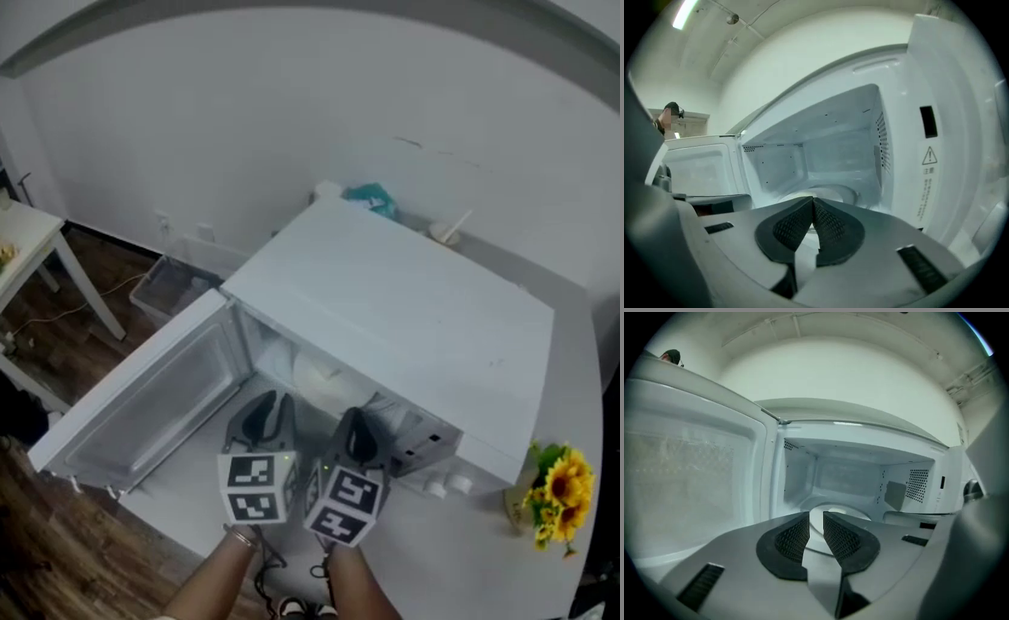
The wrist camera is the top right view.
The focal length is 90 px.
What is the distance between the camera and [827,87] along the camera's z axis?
0.072 m

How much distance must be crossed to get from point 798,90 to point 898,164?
4.62 inches

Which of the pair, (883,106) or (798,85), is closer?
(883,106)

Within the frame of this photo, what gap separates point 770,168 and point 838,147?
0.263 meters

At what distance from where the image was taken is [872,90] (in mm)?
61

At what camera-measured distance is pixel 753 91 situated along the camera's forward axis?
87.2cm

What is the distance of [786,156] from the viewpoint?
1.168 ft

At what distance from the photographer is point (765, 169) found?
26.2 centimetres

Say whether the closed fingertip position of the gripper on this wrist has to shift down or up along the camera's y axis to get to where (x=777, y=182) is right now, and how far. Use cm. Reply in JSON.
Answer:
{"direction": "down", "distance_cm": 5.0}

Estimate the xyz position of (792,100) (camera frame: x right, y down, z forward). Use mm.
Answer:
(-26, -61, 94)

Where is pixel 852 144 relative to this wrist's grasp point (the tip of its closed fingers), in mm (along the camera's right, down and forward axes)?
(144, -87, 217)

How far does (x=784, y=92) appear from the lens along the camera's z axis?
96 millimetres

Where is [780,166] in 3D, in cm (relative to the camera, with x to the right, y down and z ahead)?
(-13.0, 4.9, 32.6)

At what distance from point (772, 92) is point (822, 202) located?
1.050m

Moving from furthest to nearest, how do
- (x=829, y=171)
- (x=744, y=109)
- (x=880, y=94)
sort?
(x=744, y=109) > (x=829, y=171) > (x=880, y=94)

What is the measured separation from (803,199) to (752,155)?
0.212 meters

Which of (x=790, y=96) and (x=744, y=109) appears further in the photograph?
(x=744, y=109)

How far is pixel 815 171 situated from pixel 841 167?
0.424ft

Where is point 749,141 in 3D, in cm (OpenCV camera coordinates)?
(-15.0, -2.7, 18.2)

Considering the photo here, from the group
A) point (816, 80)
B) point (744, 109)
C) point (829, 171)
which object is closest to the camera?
point (816, 80)

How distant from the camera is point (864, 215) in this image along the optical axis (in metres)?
0.061

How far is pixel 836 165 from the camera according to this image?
36.6 cm

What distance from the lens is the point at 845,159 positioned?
1.133 feet

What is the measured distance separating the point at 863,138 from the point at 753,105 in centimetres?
117.8

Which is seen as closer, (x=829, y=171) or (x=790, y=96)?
(x=790, y=96)

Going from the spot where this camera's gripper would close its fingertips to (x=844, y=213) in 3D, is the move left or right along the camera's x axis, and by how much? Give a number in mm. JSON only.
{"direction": "right", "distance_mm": 31}

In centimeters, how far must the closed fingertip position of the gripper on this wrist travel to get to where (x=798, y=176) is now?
30.7
